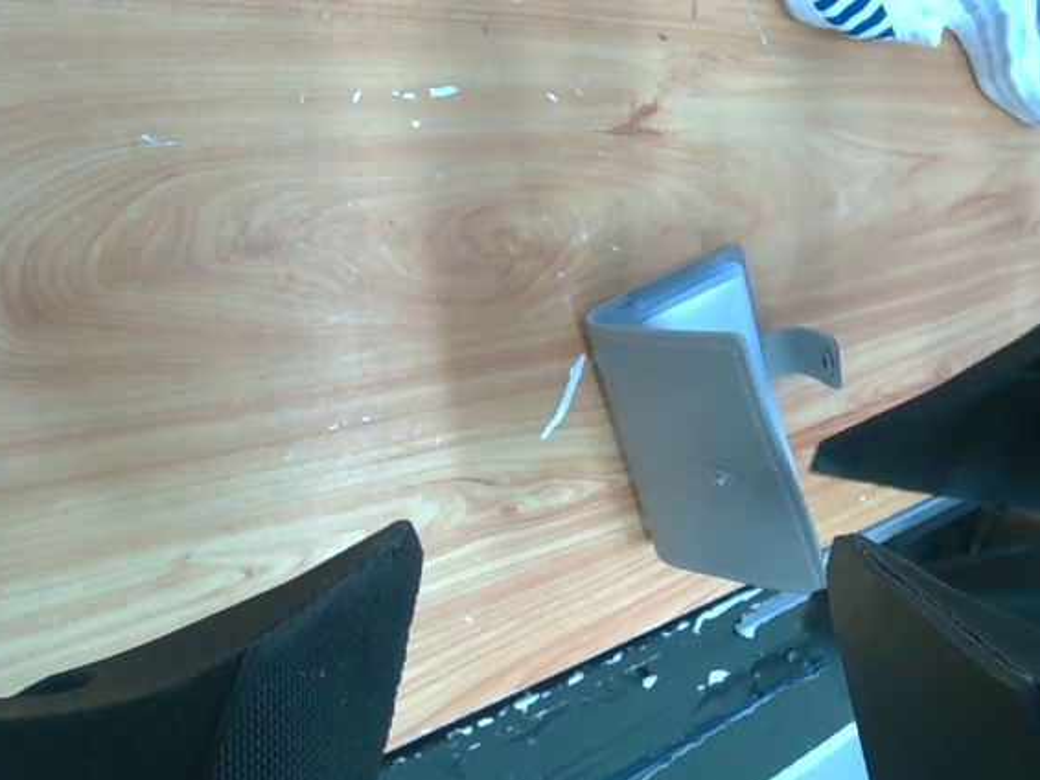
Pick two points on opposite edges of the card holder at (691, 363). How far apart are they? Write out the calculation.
True span ~ 12.6 cm
Edges: (691, 265), (783, 589)
Span in pixels = sqrt((783 - 691)**2 + (589 - 265)**2) = 337 px
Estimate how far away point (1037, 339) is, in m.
0.211
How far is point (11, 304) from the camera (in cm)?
18.3
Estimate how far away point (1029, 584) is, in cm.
16.8
